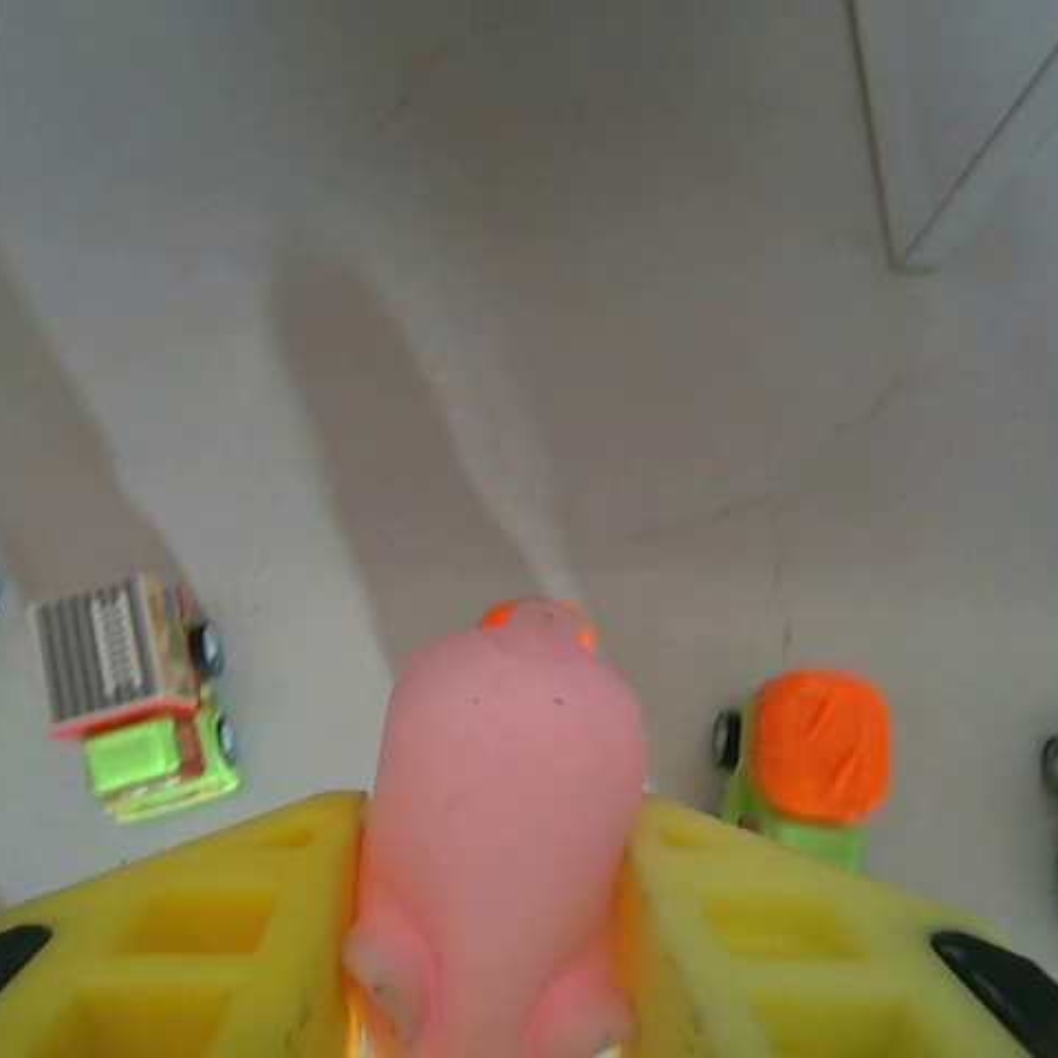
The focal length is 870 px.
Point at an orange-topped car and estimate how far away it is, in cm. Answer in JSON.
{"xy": [803, 750], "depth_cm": 17.0}
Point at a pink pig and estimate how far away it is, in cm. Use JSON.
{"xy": [510, 783], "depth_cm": 7.6}
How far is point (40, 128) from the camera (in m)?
0.263
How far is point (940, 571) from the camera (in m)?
0.214
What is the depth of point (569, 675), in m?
0.082
